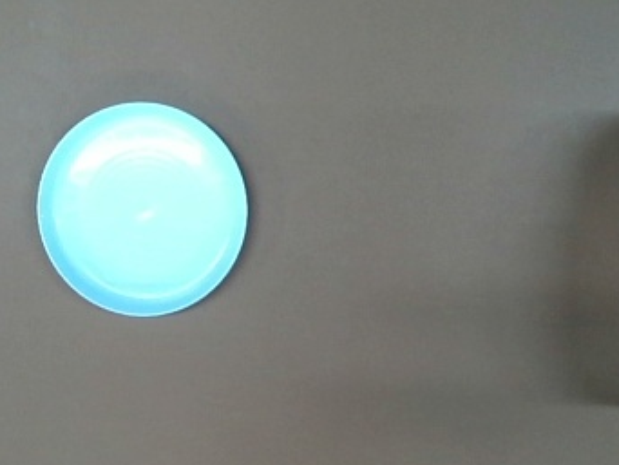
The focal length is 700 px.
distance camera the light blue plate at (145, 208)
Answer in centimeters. About 61.7 cm
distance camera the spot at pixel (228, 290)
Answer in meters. About 0.630 m
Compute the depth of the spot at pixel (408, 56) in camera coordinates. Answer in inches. About 24.7 in
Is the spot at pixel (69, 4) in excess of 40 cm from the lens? Yes
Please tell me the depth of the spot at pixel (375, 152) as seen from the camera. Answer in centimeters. About 63.1 cm
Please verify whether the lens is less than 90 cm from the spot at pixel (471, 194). Yes
